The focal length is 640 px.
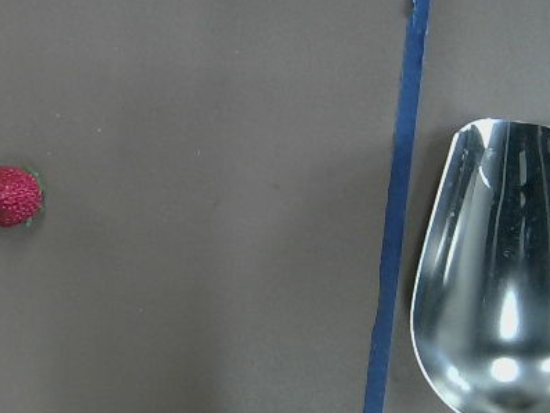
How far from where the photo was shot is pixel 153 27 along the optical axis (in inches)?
12.92

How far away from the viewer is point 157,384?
33.6 centimetres

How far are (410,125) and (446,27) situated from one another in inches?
2.04

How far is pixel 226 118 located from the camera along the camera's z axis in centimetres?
33.1

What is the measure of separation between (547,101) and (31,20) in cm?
26.7

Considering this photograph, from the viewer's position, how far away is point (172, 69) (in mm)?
329

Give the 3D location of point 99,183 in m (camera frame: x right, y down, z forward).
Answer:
(-0.093, -0.012, 0.331)

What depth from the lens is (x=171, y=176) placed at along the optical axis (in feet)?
1.088

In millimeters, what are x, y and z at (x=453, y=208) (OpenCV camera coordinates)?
(88, 1, 326)

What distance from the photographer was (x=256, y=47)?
0.330 metres

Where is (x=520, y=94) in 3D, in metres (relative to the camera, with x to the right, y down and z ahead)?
(0.122, -0.056, 0.334)

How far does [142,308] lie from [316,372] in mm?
98

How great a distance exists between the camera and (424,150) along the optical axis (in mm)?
334

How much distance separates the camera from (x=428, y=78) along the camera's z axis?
333 millimetres

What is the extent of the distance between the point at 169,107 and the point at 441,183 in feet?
0.469

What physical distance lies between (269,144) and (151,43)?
0.081 meters

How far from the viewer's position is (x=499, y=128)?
1.079 ft

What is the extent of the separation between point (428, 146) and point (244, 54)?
0.105 metres
